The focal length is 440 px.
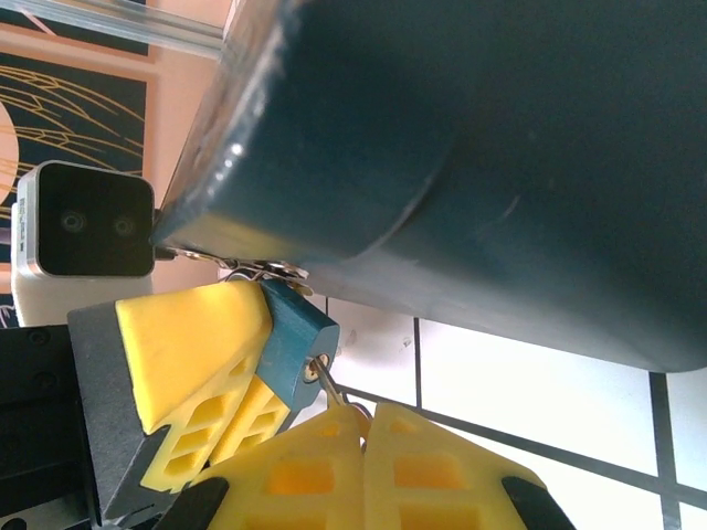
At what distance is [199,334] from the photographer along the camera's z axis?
0.105 meters

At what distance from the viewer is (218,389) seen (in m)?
0.106

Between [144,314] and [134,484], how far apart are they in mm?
44

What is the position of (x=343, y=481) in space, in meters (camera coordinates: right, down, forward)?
(-0.001, 0.031, 0.063)

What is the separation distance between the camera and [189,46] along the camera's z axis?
0.734 m

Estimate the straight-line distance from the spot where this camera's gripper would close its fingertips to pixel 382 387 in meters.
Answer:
0.126

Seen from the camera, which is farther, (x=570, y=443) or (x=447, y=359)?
(x=447, y=359)

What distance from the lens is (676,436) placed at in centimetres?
9.9

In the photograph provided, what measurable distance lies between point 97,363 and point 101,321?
0.037 ft

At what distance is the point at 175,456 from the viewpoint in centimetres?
11.3

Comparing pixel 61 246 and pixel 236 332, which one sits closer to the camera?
pixel 236 332

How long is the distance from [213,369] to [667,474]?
109mm

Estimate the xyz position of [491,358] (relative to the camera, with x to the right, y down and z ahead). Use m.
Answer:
(0.048, 0.031, 0.152)

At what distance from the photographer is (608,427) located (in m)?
0.114

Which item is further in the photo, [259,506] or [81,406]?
[81,406]

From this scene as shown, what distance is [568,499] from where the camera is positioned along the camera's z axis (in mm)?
123

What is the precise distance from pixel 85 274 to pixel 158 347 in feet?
0.254

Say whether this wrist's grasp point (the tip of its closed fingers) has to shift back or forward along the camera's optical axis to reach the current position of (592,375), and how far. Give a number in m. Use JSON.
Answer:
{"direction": "forward", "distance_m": 0.025}

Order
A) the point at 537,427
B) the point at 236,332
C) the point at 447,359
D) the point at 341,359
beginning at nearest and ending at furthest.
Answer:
1. the point at 236,332
2. the point at 537,427
3. the point at 447,359
4. the point at 341,359

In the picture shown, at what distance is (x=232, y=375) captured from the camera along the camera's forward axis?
10.7 centimetres

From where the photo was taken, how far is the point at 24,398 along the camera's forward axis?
12.9cm

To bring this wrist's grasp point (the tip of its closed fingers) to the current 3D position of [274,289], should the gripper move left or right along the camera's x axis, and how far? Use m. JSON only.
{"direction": "left", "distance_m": 0.021}

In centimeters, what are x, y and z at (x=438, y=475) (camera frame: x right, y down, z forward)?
(1.4, 3.4, 7.2)

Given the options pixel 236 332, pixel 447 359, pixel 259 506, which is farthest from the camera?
pixel 447 359

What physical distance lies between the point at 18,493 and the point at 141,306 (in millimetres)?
71

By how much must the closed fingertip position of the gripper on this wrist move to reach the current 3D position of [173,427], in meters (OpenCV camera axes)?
(-0.045, 0.004, 0.011)

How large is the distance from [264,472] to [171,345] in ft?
0.164
